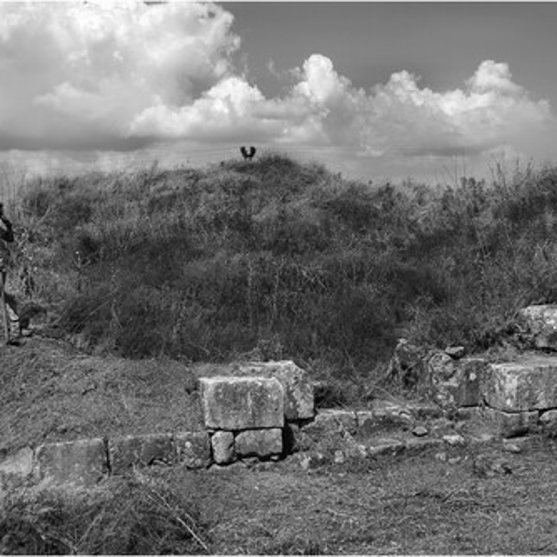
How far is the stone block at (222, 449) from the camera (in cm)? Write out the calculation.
Edge pixels: (222, 430), (222, 464)
True size ≈ 30.3 cm
Apparent size = 464 - 430 = 34 px
Focal length ≈ 820 px
Distance = focal length * true size / apparent size = 820 * 30.3 / 34 = 730.8 cm
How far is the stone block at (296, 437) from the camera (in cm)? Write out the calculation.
Edge pixels: (283, 439), (313, 439)
True size ≈ 28.8 cm
Apparent size = 313 - 283 = 30 px
Distance = focal length * true size / apparent size = 820 * 28.8 / 30 = 787.2 cm
